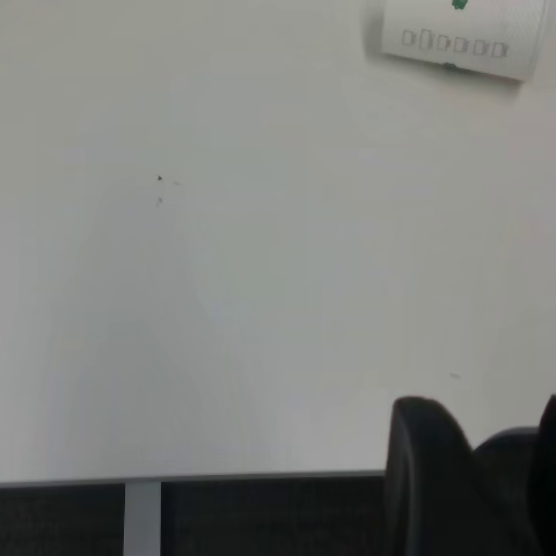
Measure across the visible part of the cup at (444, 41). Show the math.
Actual size ~ 12.0 cm
Opposite edges: (381, 41), (539, 41)
Size in pixels = 539 - 381 = 158 px
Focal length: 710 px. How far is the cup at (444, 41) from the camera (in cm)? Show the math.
Distance = focal length * actual size / size in pixels = 710 * 12.0 / 158 = 53.9 cm
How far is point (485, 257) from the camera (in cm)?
52.9
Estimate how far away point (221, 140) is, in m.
0.582
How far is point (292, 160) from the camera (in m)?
0.571
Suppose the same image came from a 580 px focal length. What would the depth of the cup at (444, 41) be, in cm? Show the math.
Distance = focal length * actual size / size in pixels = 580 * 12.0 / 158 = 44.1 cm
